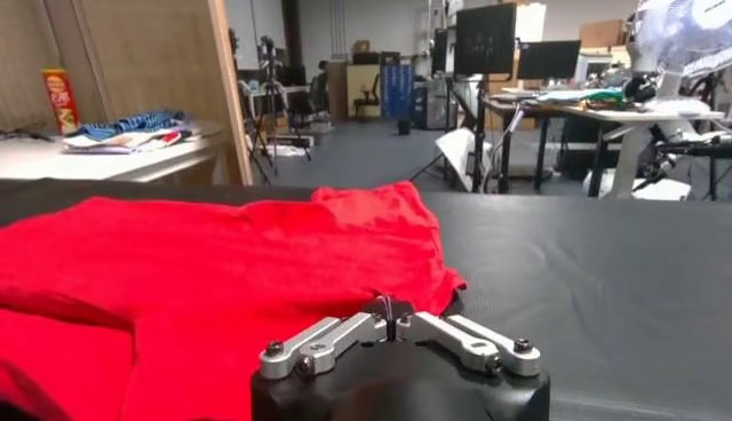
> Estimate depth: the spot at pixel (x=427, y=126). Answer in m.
approximately 6.088 m
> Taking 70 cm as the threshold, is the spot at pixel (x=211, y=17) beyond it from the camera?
yes
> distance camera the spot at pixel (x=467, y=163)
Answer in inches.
approximately 123.2 in
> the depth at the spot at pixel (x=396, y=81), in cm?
approximately 687.9 cm
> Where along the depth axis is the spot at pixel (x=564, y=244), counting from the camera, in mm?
approximately 372 mm
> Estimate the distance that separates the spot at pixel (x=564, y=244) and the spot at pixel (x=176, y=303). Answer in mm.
approximately 351 mm
